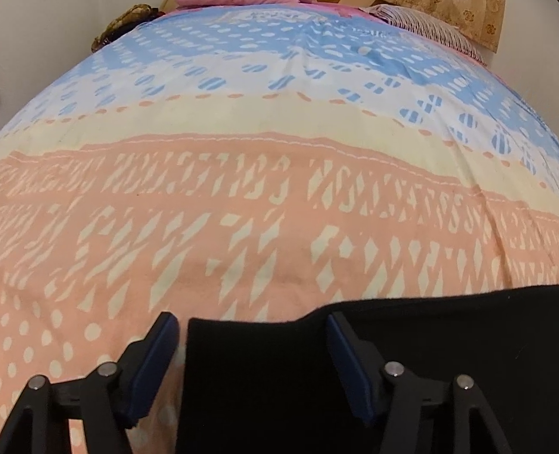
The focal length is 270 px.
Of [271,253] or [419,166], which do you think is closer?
[271,253]

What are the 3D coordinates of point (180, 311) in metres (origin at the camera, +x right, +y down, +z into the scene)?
(-0.048, 0.041, 0.117)

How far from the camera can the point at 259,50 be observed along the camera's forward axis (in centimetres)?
33.8

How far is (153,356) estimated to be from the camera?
7.4cm

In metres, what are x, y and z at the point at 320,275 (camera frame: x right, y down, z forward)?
(0.021, 0.025, 0.135)

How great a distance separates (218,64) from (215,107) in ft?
0.418

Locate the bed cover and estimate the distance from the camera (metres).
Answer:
[257, 169], 0.176 metres

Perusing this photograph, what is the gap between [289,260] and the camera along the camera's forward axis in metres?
0.138

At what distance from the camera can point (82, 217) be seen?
144 mm

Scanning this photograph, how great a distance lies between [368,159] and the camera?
192 millimetres

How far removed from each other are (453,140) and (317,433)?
0.299 m

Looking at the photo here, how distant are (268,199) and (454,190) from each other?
6.27 inches

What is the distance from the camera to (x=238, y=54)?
0.324 metres

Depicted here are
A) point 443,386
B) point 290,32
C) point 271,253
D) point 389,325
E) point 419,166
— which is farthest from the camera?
point 290,32

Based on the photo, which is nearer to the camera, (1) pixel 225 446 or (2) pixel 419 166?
(1) pixel 225 446

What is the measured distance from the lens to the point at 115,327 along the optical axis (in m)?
0.107

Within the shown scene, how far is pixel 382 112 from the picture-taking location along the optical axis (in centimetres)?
24.2

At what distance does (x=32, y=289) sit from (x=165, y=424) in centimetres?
12.1
